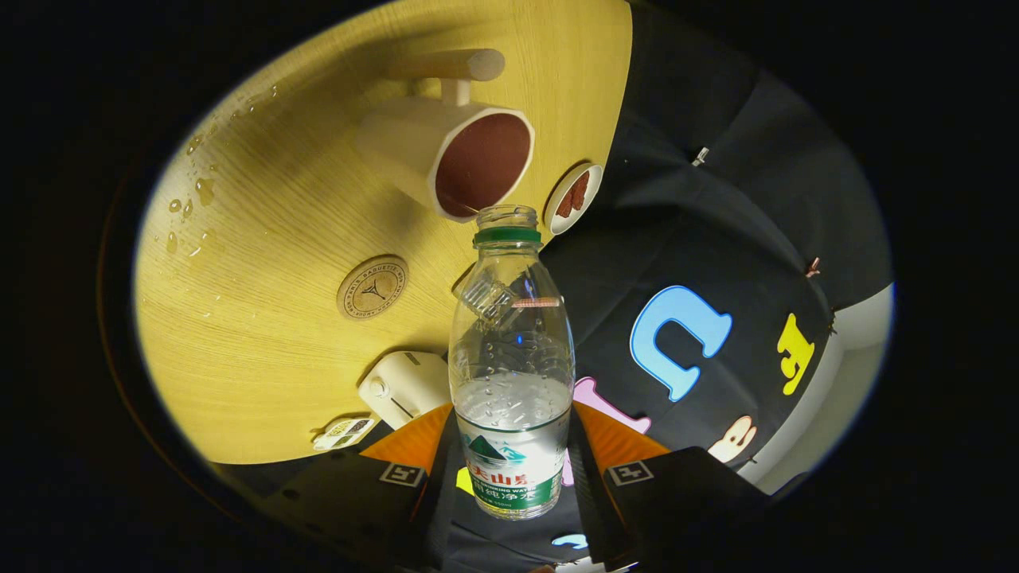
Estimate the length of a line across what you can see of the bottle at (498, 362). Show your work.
Physical size ≈ 5.4 cm
Edges: (448, 362), (573, 362)
Apparent size = 573 − 448 = 125 px
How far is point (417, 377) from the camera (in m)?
0.321
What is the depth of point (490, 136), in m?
0.141
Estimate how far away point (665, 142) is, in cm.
65.5
